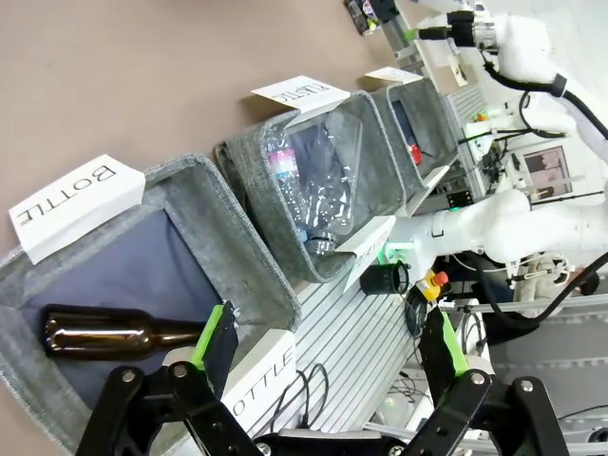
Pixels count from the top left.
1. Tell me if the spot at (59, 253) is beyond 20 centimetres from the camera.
yes
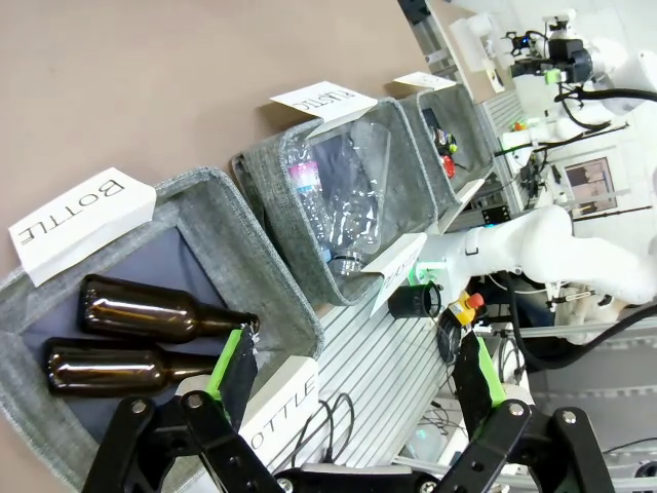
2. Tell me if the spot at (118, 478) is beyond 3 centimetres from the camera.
yes
